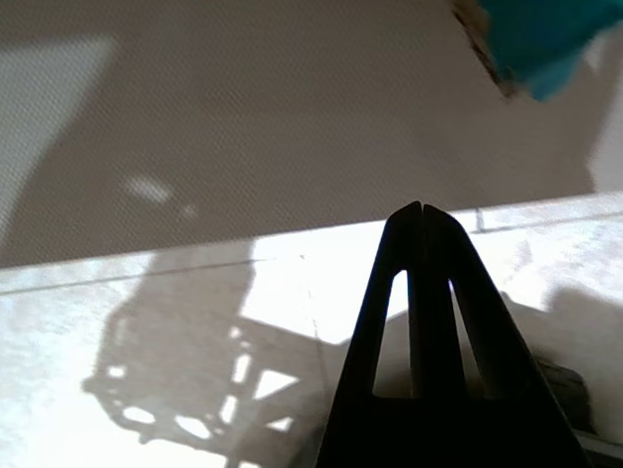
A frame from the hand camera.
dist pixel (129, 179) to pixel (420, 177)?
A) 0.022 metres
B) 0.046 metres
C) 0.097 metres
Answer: C)
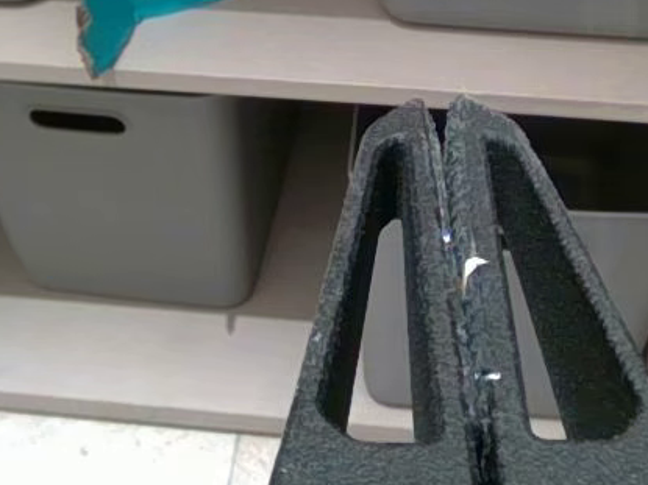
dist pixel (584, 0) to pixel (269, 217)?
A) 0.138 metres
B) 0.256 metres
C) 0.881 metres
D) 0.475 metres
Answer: D)
